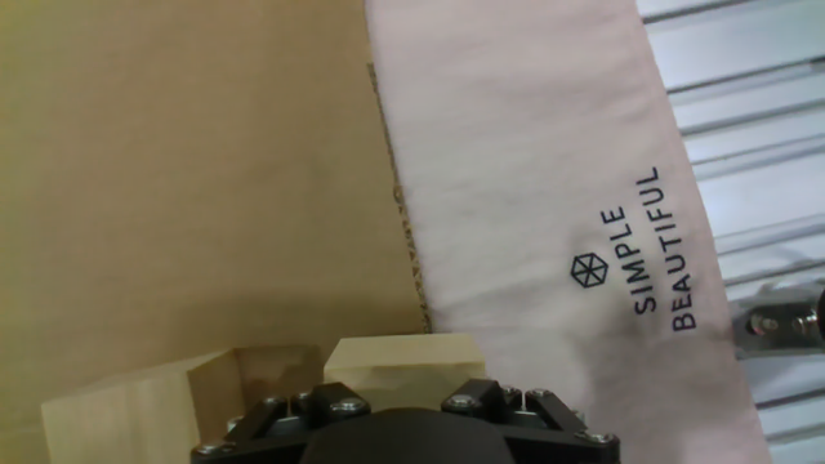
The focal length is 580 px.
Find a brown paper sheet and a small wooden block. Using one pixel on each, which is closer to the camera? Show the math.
Brown paper sheet: pixel (201, 236), depth ~ 29.2 cm
Small wooden block: pixel (405, 371), depth ~ 16.4 cm
Compare the depths: 16.4 < 29.2
Closer: small wooden block
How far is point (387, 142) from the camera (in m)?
0.296
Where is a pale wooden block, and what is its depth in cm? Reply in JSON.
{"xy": [135, 419], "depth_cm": 22.9}
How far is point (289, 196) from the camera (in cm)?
29.3
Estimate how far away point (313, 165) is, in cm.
29.3
